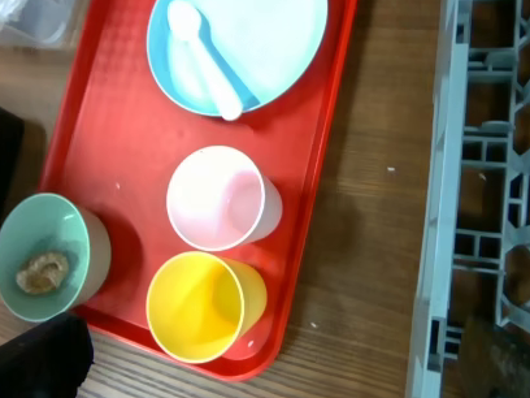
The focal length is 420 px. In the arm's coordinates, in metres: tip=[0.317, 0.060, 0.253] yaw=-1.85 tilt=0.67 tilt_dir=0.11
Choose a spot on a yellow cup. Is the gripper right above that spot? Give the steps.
Yellow cup: at (205, 293)
Spot straight below the gripper: (364, 279)
Error right in the image ≈ -0.134 m
Error up in the image ≈ -0.015 m
Image right, in the arm's axes = (cos(yaw), sin(yaw)) = (cos(-1.85), sin(-1.85)) = (-0.276, -0.961)
Image up, in the arm's axes = (-sin(yaw), cos(yaw)) = (0.961, -0.276)
Move = error right × image right + error up × image up = -0.134 × (-0.276, -0.961) + (-0.015) × (0.961, -0.276) = (0.023, 0.133) m
Target = tip + move = (0.317, 0.060) + (0.023, 0.133) = (0.340, 0.193) m
Distance to move = √(0.023² + 0.133²) = 0.135 m
Lined up (within 0.02 m)? 0.135 ≥ 0.02, so no
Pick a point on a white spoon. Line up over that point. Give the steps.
White spoon: at (183, 13)
Spot straight below the gripper: (364, 279)
Error right in the image ≈ -0.168 m
Error up in the image ≈ 0.258 m
Image right, in the arm's axes = (cos(yaw), sin(yaw)) = (cos(-1.85), sin(-1.85)) = (-0.276, -0.961)
Image up, in the arm's axes = (-sin(yaw), cos(yaw)) = (0.961, -0.276)
Move = error right × image right + error up × image up = -0.168 × (-0.276, -0.961) + 0.258 × (0.961, -0.276) = (0.294, 0.090) m
Target = tip + move = (0.317, 0.060) + (0.294, 0.090) = (0.611, 0.150) m
Distance to move = √(0.294² + 0.090²) = 0.307 m
Lined up already (within 0.02 m)? 0.307 ≥ 0.02, so no
